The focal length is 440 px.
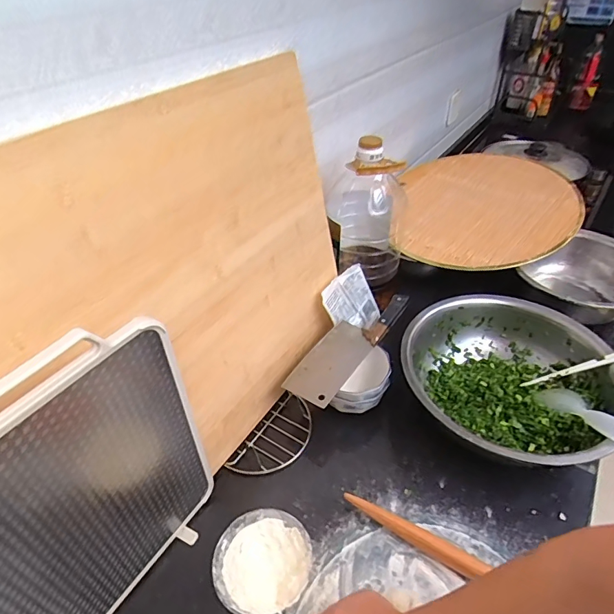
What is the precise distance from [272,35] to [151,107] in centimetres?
24.6

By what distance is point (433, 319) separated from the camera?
0.812 metres

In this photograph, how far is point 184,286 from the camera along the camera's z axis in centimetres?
55.0

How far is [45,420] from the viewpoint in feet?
1.163

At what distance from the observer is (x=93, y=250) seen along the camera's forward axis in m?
0.448

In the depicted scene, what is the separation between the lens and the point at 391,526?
1.920ft

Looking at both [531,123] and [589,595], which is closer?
[589,595]

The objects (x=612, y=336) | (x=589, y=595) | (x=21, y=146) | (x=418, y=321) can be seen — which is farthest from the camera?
(x=612, y=336)

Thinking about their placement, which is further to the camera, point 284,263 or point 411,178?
point 411,178

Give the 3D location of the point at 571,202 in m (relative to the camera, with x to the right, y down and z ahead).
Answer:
(0.585, -0.231, 0.964)

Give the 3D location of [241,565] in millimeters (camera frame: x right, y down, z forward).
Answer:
(-81, 323, 544)

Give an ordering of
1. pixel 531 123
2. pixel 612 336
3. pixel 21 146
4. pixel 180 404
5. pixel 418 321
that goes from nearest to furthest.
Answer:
pixel 21 146 < pixel 180 404 < pixel 418 321 < pixel 612 336 < pixel 531 123

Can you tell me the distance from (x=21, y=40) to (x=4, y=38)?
0.046 feet

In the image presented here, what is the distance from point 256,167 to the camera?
62.7cm

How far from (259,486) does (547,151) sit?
1114mm

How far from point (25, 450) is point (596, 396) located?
772 millimetres

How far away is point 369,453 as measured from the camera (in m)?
0.704

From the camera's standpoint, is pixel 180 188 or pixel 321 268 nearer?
pixel 180 188

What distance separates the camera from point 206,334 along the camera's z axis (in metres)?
0.589

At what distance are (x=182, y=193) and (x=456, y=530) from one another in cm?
57.4

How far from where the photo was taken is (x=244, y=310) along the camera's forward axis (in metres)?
0.654

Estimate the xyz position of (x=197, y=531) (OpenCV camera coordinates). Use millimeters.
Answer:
(-154, 313, 610)

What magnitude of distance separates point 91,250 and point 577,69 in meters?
2.119
